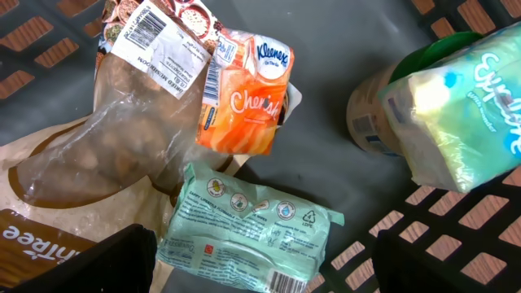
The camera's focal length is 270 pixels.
In the left-right direction, the green packet near (245,232) is displaced from the claw by 10 millimeters to the left.
In the eye-in-hand camera, the up/down gap between the gripper's aim and the orange tissue pack near (245,98) is 29 millimeters up.
Seen from the wrist camera, the orange tissue pack near (245,98) is offset from the fingertips by 9 millimeters to the left.
Depth-wise, along the approach, the green packet near (245,232) lies in front of the fingers by 64 millimeters.
